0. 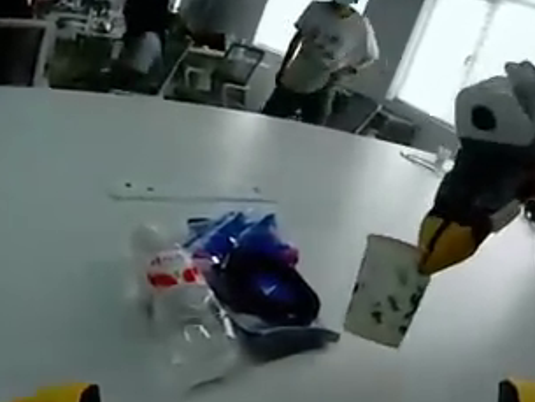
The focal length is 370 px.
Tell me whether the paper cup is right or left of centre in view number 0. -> right
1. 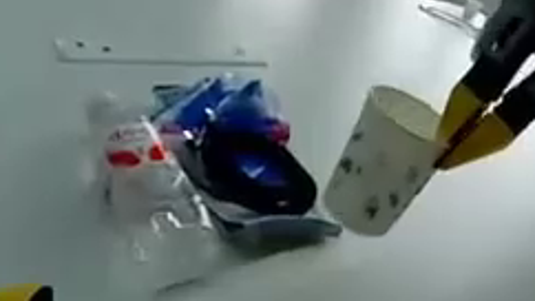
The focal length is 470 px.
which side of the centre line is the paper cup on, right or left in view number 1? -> right
